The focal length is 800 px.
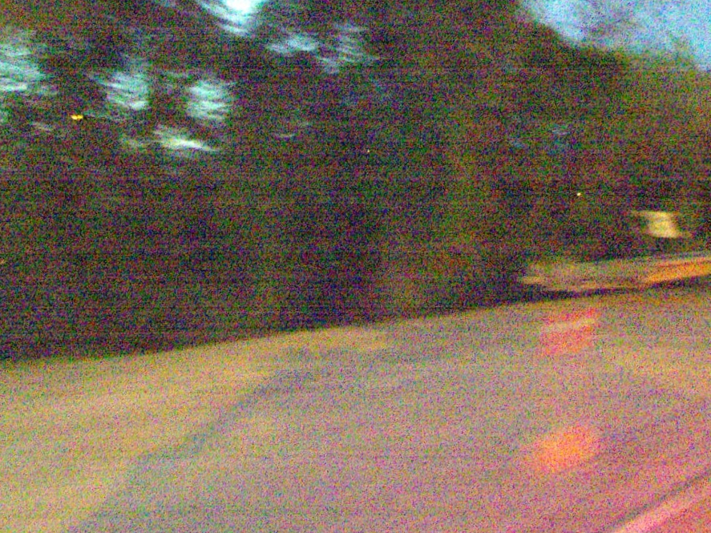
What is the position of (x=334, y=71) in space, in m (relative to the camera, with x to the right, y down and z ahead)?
(-0.35, -3.19, 13.34)

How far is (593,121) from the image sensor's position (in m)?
14.1

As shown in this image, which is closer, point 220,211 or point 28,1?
point 28,1

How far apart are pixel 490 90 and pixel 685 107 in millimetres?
5660

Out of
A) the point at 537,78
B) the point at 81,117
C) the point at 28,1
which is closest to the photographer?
the point at 28,1

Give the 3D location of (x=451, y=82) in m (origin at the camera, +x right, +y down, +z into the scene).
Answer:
(1.46, -2.71, 12.12)

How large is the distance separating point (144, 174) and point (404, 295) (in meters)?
4.57

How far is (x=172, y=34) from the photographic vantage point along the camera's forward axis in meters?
10.9

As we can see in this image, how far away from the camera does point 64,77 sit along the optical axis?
9.89 m

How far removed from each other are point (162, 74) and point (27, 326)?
3.82 m

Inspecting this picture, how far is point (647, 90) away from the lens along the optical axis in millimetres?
16402

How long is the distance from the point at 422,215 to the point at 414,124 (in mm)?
1441

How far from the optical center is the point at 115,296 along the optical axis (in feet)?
39.0

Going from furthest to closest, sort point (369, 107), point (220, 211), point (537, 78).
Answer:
point (369, 107), point (537, 78), point (220, 211)

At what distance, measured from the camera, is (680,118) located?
15155mm

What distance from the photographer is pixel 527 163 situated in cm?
1376

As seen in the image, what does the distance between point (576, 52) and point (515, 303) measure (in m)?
4.72

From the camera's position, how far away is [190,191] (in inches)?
543

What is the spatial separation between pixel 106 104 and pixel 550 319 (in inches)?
263

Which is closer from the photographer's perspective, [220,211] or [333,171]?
[220,211]

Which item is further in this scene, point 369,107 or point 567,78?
point 369,107

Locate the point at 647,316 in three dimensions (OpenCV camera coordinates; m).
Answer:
(3.70, 0.59, 10.65)

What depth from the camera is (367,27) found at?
40.3 ft
